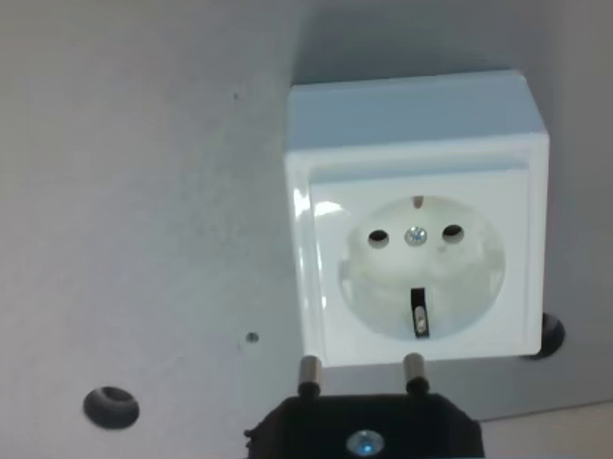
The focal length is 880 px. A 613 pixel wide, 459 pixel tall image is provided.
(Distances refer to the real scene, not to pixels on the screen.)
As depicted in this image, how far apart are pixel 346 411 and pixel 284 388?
0.557 feet

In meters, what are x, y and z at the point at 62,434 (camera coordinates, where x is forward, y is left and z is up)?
(0.300, 0.082, -0.069)

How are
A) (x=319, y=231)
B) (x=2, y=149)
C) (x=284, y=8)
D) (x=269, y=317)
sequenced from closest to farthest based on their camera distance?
(x=319, y=231) → (x=284, y=8) → (x=2, y=149) → (x=269, y=317)

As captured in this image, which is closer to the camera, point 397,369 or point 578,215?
point 578,215

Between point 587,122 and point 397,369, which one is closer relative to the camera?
point 587,122

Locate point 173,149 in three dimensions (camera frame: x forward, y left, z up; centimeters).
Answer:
(25.3, 3.8, 2.3)

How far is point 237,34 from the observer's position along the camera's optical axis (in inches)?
9.34

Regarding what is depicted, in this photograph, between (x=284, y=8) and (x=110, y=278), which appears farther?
(x=110, y=278)

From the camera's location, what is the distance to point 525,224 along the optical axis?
0.211 metres

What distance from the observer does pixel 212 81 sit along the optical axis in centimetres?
24.3

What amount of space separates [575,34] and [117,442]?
0.196 m

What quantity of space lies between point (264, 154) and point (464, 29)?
0.065m

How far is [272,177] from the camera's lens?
25.5 centimetres

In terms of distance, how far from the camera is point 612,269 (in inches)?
10.47

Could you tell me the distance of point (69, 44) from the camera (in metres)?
0.240

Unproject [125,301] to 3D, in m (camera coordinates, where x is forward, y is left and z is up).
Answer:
(0.276, 0.056, -0.023)

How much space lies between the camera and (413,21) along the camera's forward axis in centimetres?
23.4

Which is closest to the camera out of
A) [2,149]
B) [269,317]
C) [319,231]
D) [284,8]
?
[319,231]

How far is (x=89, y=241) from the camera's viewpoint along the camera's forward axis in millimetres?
267

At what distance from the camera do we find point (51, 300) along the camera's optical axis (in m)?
0.277

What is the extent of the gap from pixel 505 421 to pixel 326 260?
0.379 feet

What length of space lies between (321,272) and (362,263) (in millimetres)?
15

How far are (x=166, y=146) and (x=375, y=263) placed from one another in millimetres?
70
